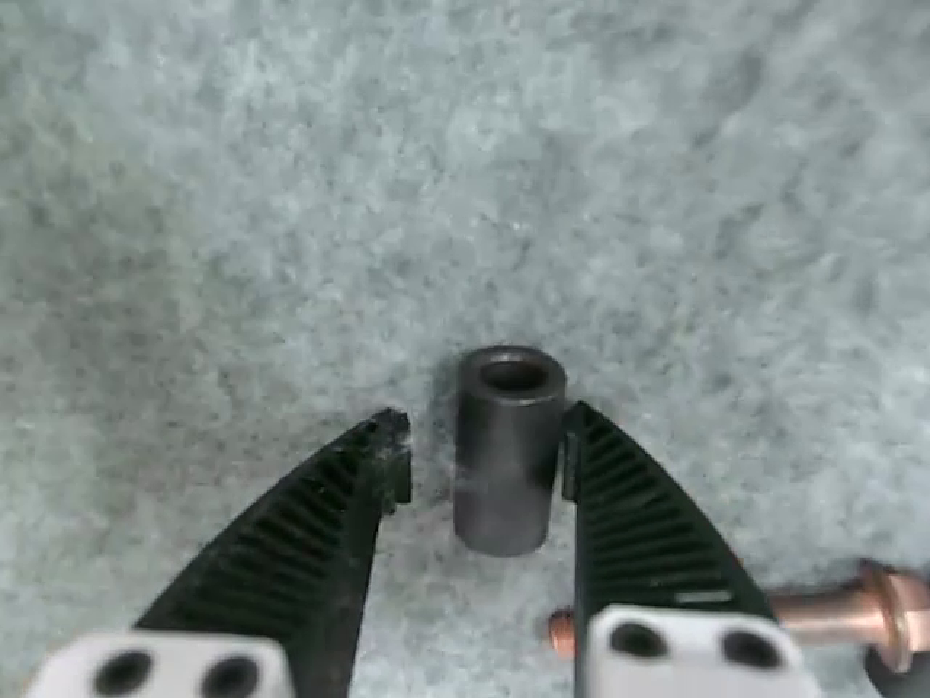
- How far away does the upright black sleeve sit from the point where this was shot? I need it in millimetres.
- 106 mm
- How far away does the copper bolt sit from the point where this was shot? I need it in millimetres.
- 129 mm
- Please, the length of the upright black sleeve? I need it in millimetres.
- 39 mm
- will need to grip the upright black sleeve, how wide is it
I need it in millimetres.
- 17 mm
